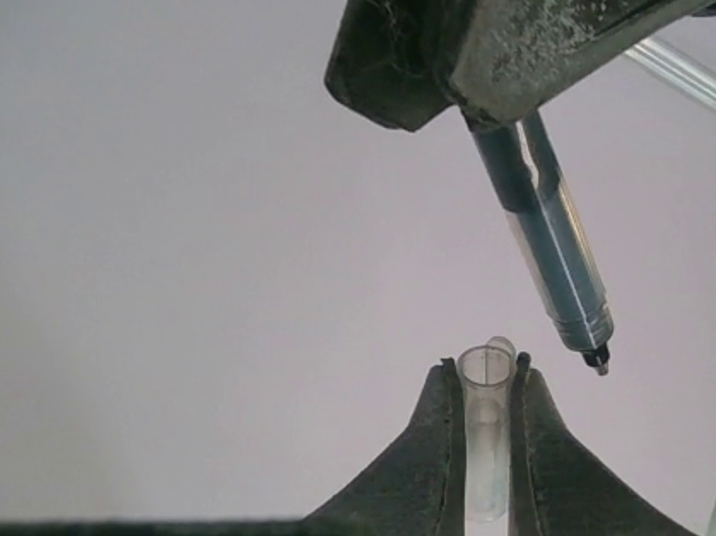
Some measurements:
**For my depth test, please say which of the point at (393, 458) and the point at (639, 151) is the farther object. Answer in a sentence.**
The point at (639, 151) is further away.

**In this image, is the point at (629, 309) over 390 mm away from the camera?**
yes

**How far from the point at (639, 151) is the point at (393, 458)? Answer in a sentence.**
That's roughly 870 mm.

